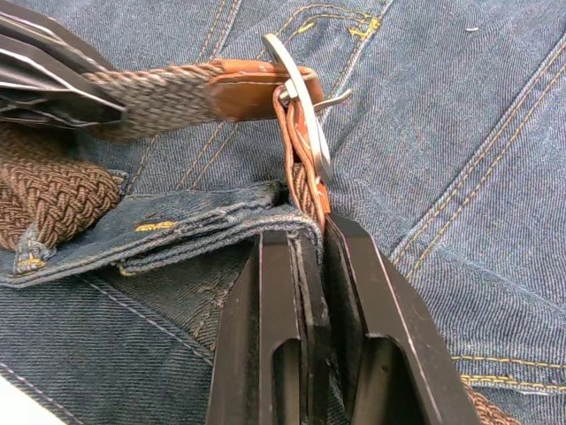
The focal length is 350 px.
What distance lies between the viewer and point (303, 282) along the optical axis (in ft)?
0.23

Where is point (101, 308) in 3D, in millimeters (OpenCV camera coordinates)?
(-56, 30, 107)

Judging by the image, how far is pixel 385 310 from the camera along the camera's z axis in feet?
0.20

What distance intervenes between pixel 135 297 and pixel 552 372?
4.76 inches

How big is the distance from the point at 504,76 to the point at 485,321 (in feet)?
0.34

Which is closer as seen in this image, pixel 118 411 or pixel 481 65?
pixel 118 411

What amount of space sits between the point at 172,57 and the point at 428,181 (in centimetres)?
13.0

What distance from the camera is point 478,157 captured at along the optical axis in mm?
126

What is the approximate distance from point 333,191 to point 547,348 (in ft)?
0.25

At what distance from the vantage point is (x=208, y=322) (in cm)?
10.1

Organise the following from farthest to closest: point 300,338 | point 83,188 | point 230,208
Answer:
point 83,188 → point 230,208 → point 300,338

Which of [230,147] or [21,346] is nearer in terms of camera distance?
[21,346]

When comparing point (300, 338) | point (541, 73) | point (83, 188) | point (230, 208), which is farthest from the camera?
point (541, 73)

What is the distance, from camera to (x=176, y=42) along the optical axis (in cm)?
17.0

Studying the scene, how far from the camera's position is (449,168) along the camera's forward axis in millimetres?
125

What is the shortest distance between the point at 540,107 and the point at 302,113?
0.10 metres

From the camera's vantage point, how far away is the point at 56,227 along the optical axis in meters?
0.11

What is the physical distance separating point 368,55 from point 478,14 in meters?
0.06

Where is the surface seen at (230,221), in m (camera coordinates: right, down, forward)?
(-0.014, 0.003, 0.089)

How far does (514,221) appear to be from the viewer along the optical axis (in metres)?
0.12

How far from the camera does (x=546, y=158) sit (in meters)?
0.13

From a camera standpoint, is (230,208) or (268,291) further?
(230,208)

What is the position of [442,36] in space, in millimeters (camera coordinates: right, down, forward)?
(70, -76, 152)
